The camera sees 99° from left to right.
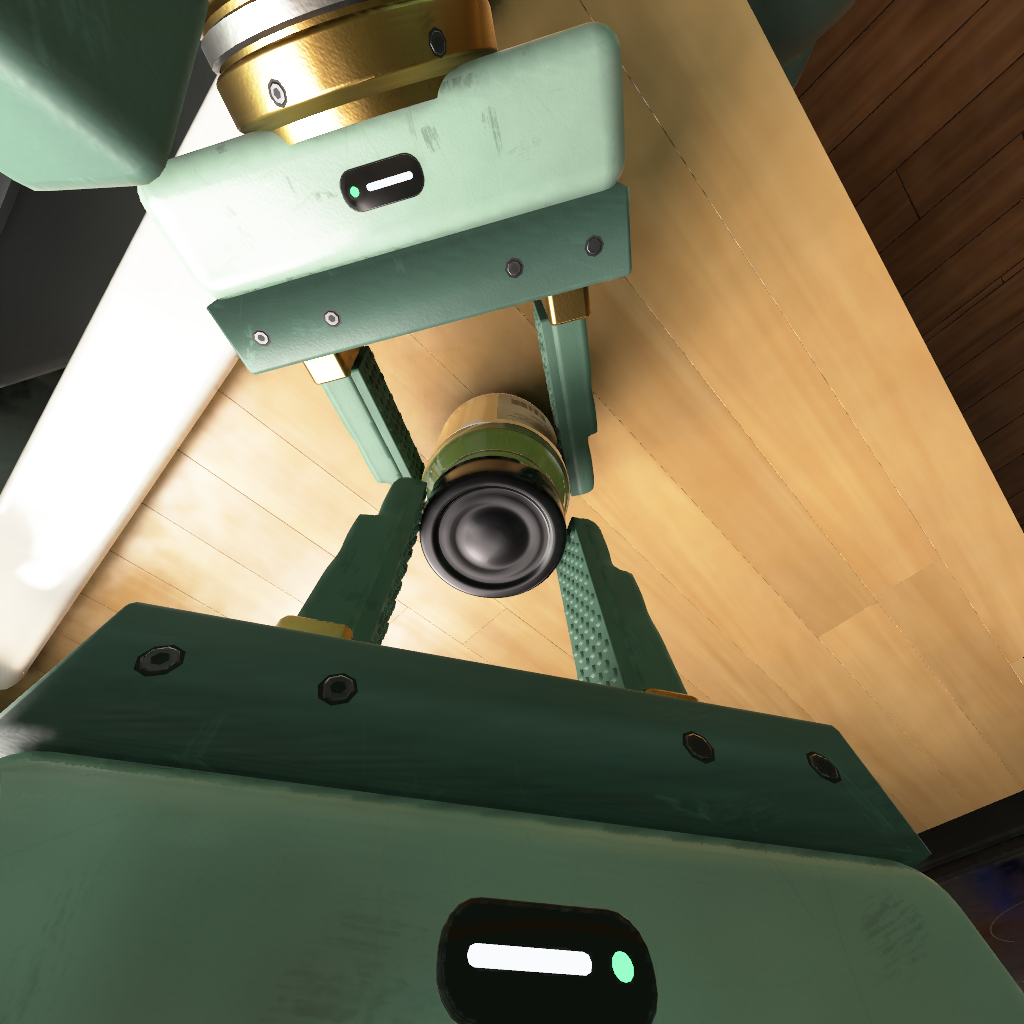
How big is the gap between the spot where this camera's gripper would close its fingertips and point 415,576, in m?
0.126

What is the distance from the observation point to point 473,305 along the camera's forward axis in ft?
0.386

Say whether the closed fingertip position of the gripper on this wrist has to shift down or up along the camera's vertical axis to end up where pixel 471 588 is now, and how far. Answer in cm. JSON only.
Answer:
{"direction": "down", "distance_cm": 2.3}

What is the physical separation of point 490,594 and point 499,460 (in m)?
0.048

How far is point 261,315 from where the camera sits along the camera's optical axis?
115 mm

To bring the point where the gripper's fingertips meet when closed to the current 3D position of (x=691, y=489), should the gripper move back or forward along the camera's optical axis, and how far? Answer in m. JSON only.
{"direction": "forward", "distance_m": 0.087}

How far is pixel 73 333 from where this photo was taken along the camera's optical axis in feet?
0.829

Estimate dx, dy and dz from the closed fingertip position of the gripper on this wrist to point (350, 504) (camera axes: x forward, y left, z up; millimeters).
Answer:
(86, 82, 8)

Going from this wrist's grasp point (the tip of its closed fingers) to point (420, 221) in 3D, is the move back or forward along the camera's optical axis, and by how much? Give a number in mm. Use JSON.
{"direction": "back", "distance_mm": 49}

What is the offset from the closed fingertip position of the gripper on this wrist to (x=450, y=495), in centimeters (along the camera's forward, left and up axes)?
(-1.6, 1.3, 0.9)

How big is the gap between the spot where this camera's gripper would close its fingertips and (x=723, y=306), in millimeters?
148

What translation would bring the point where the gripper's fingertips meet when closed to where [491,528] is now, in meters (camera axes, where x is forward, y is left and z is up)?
(-0.010, 0.001, -0.001)

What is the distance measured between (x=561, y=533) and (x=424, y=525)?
0.045m

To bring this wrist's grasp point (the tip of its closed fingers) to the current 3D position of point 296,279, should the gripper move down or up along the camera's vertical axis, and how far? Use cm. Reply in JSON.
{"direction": "up", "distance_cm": 6.4}

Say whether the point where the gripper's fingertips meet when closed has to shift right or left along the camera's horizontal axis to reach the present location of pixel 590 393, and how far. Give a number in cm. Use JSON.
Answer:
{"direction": "right", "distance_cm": 3.4}

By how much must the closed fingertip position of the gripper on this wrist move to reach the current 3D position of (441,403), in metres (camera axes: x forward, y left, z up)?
(0.062, 0.029, 0.058)

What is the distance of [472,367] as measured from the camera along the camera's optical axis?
207 millimetres

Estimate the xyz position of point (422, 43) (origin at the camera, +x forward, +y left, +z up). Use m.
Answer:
(0.082, 0.017, 0.088)

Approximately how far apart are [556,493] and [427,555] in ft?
0.159

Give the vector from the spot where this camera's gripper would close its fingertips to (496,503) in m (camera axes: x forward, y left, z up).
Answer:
(-0.013, -0.001, 0.007)
